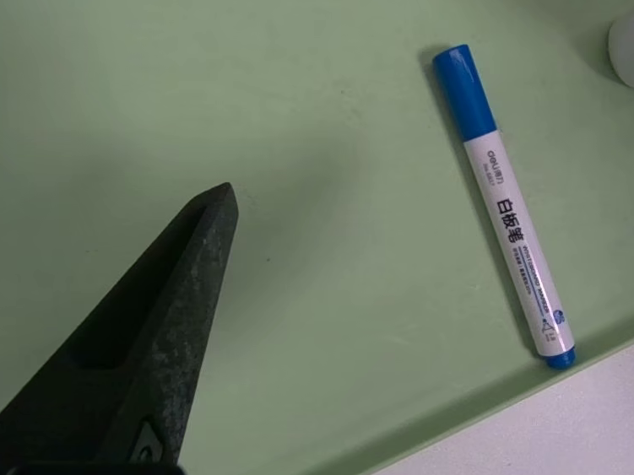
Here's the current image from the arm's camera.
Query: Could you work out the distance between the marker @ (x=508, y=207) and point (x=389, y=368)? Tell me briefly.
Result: From the marker @ (x=508, y=207) to point (x=389, y=368) it is 8.5cm.
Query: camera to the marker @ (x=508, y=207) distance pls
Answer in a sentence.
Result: Relative to the camera, the marker @ (x=508, y=207) sits at a depth of 21.8cm.
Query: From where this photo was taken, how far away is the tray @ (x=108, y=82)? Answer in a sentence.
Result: From the viewpoint of this photo, the tray @ (x=108, y=82) is 22.3cm away.
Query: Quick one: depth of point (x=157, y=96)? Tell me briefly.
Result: The picture puts point (x=157, y=96) at a depth of 22.4cm.
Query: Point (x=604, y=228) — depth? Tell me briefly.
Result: The distance from the camera to point (x=604, y=228) is 23.7cm.
